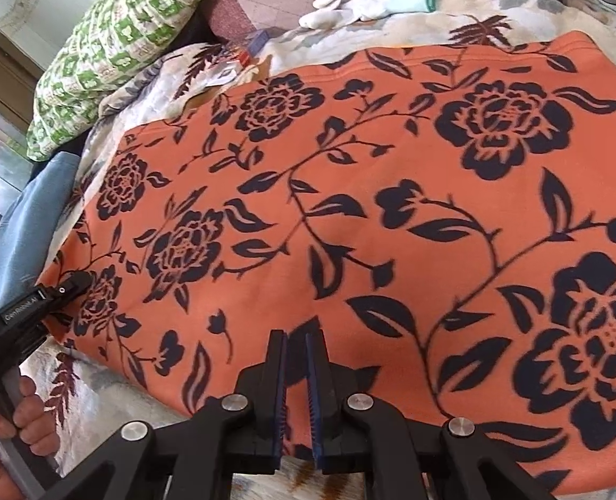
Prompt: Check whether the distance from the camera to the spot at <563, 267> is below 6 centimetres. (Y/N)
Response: N

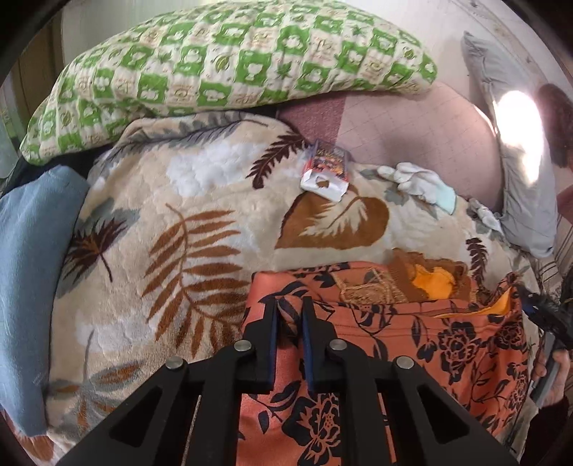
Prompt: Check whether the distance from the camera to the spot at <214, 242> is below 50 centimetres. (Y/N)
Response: Y

